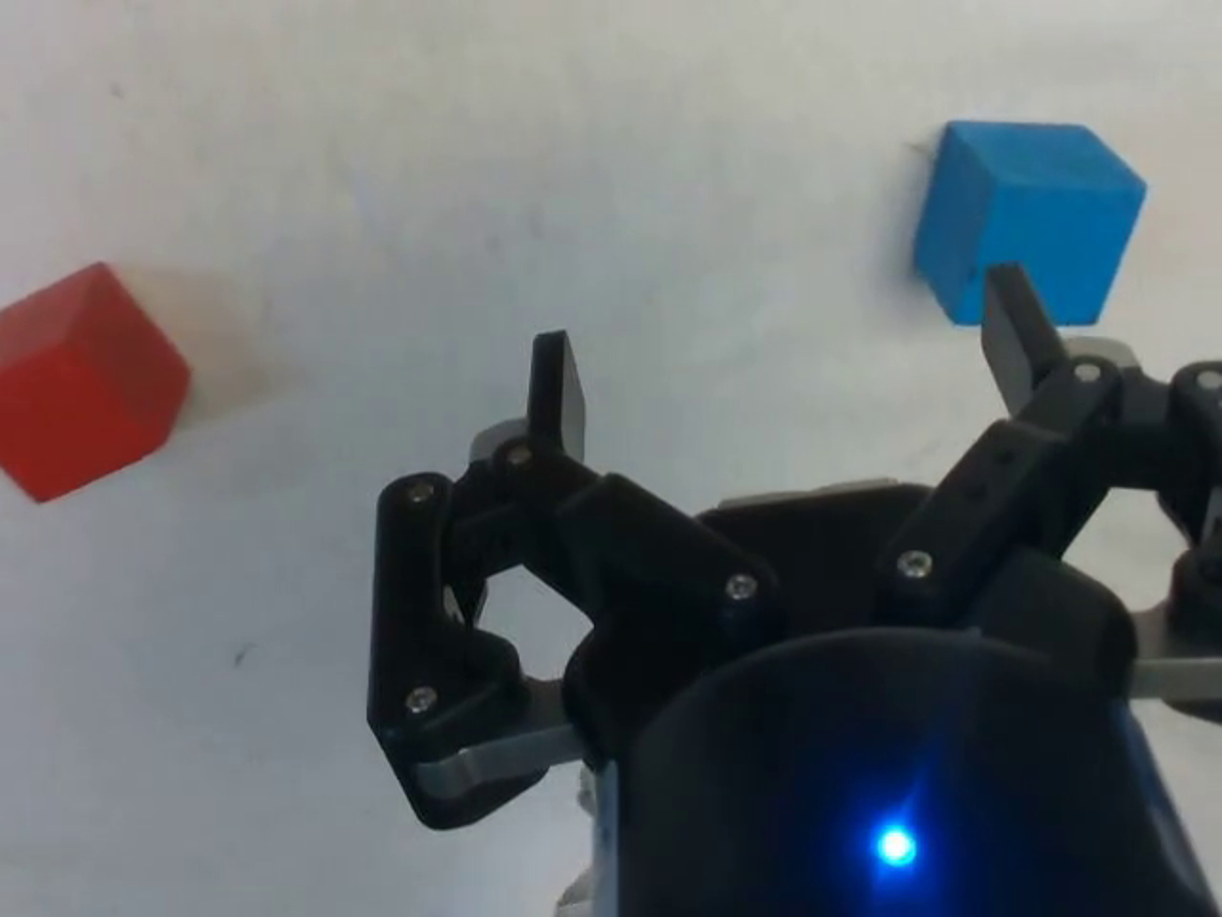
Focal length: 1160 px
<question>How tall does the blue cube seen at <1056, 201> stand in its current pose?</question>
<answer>Roughly 4.9 centimetres</answer>
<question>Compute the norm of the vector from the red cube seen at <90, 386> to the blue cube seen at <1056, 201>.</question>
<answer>Roughly 29.8 centimetres</answer>
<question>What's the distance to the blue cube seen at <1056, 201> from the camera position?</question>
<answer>Roughly 35.2 centimetres</answer>
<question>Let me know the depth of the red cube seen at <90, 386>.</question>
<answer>Roughly 35.8 centimetres</answer>
